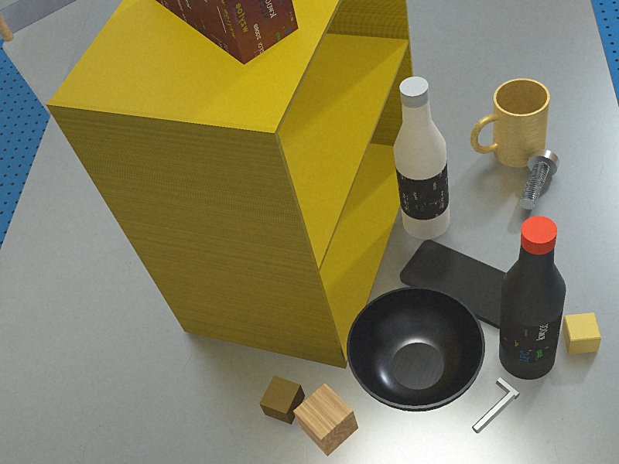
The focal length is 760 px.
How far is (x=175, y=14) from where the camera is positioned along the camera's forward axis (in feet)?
2.25

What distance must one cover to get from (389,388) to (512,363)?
13.5 cm

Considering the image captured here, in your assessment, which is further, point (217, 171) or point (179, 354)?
point (179, 354)

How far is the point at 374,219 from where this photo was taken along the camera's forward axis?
3.244ft

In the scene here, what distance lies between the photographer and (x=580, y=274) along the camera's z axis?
0.89 m

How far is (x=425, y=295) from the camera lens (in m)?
0.86

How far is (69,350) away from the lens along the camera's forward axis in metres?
0.95

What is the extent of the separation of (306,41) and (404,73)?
34.0 centimetres

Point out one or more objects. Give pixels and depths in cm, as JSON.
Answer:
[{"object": "block", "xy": [326, 419], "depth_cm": 78.9}, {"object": "phone", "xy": [457, 278], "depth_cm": 90.8}, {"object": "hex key", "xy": [498, 406], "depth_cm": 80.3}, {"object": "bowl", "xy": [415, 348], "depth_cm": 86.6}]

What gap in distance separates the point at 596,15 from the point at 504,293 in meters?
1.99

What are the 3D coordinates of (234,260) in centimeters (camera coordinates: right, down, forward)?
(-7.5, 2.8, 75.1)

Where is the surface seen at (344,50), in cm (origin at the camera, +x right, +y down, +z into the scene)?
(4.2, -21.8, 91.0)

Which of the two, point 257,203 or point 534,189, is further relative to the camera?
point 534,189

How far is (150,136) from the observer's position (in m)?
0.63

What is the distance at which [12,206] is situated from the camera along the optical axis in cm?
237.1

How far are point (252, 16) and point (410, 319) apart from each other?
419 millimetres

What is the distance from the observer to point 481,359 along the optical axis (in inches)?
31.09

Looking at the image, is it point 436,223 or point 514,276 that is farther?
point 436,223
